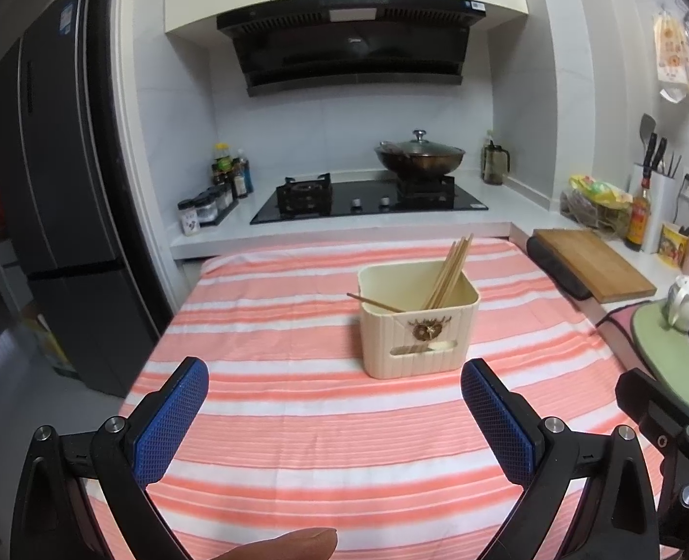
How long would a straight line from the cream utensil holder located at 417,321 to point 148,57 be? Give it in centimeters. about 100.8cm
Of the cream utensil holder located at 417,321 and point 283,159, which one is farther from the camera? point 283,159
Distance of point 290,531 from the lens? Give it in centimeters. about 23.8cm
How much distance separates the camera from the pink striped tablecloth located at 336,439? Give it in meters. about 0.346m
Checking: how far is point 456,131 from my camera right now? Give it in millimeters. about 1165mm
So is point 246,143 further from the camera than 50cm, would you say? yep
